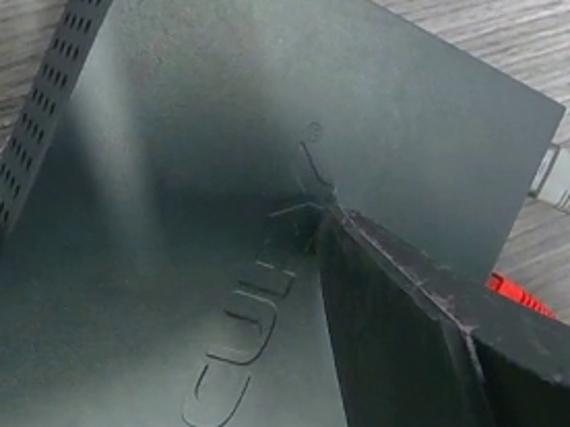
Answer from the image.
Q: Could you tell me how far apart point 416,382 and point 337,50 really are in inches? Just the number.
A: 2.6
Q: Checking: how far is point 416,382 from my camera right now in inches? Just the number.
A: 4.1
Q: i need the depth for point 23,308
Use inches. Just the number.
A: 5.3
Q: Give me the direct distance from point 23,308 to point 292,67. Use inches. Just the number.
A: 2.5
